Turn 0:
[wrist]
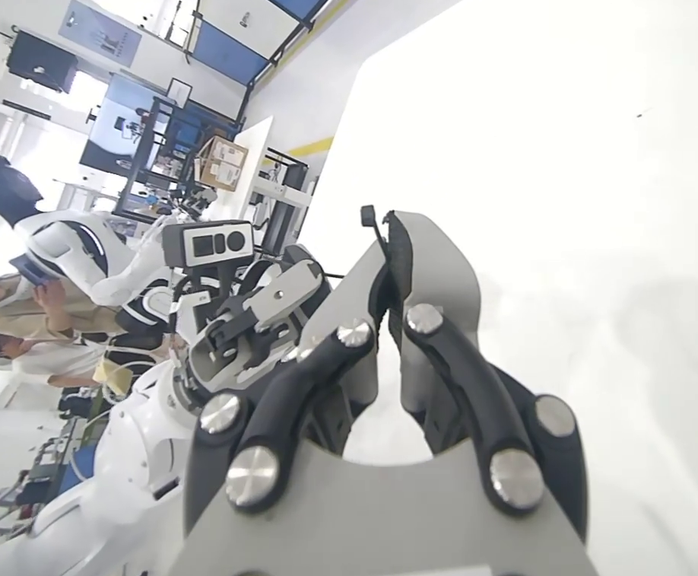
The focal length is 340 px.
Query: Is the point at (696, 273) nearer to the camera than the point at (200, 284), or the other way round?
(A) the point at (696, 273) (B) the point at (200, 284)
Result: (A)
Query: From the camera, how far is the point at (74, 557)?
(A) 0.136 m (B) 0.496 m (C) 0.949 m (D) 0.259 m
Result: (B)
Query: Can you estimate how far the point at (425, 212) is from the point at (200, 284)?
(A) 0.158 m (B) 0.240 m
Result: (B)
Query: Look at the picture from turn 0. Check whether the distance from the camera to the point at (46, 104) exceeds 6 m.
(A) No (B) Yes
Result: (A)
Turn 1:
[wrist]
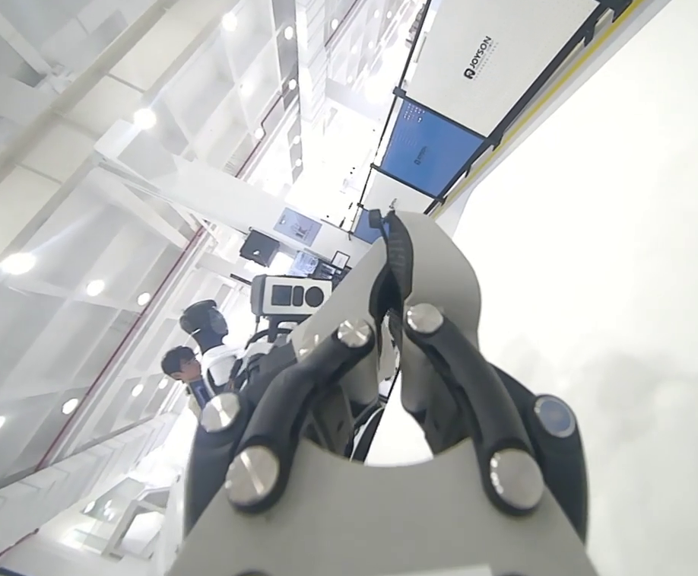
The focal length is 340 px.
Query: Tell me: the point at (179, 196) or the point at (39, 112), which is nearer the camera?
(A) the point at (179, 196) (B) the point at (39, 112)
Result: (B)
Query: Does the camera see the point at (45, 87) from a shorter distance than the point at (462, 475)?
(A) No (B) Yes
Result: (A)
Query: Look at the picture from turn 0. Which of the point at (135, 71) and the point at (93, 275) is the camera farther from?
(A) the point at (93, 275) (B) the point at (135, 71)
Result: (B)
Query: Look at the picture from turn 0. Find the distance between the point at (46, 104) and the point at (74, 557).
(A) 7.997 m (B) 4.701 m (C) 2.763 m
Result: (B)
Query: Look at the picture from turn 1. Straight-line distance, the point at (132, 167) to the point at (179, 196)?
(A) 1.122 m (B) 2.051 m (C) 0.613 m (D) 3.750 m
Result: (C)
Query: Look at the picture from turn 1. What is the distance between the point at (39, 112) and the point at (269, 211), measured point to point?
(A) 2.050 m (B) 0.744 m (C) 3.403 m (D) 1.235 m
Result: (A)
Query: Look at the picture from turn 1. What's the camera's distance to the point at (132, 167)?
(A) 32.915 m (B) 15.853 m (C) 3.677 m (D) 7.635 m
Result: (C)
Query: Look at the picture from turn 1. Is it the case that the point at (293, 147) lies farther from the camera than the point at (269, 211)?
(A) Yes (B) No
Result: (A)
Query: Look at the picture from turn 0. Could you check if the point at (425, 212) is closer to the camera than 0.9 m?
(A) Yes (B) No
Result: (A)
